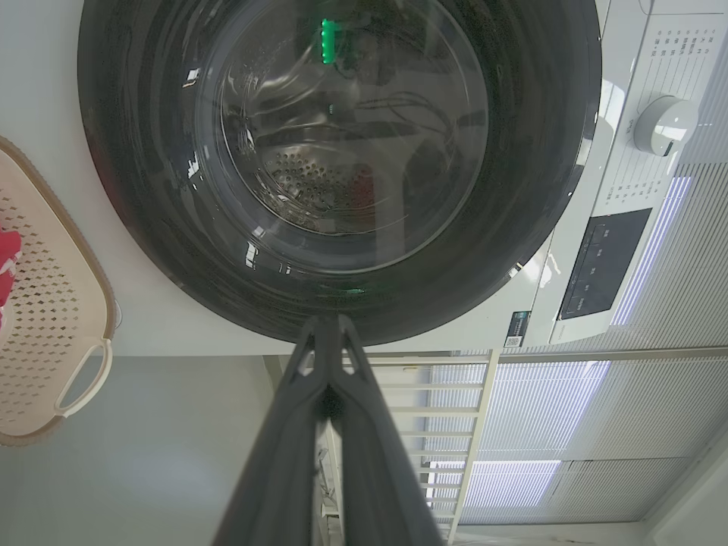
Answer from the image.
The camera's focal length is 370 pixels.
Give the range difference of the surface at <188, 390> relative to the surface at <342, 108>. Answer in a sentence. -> It's 528 mm farther away.
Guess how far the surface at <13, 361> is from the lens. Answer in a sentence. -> It's about 399 mm away.
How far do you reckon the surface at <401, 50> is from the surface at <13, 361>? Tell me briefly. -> roughly 566 mm
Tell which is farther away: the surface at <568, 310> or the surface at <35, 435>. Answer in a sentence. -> My answer is the surface at <568, 310>.
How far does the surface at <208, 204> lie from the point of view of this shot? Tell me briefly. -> Estimated at 400 mm.
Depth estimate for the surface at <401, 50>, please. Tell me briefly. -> About 358 mm.
